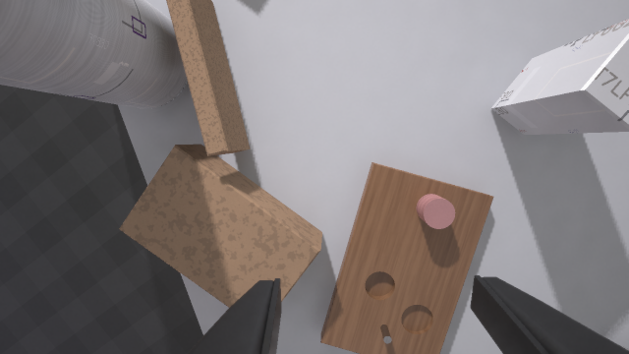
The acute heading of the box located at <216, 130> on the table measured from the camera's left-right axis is 77 deg.
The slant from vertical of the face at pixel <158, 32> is 0 deg.
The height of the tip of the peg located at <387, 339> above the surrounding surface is 12 mm.
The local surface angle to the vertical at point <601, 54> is 0 deg.
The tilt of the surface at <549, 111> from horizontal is 90 deg.
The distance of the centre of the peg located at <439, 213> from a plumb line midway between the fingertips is 41 mm.
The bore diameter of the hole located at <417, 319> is 18 mm.
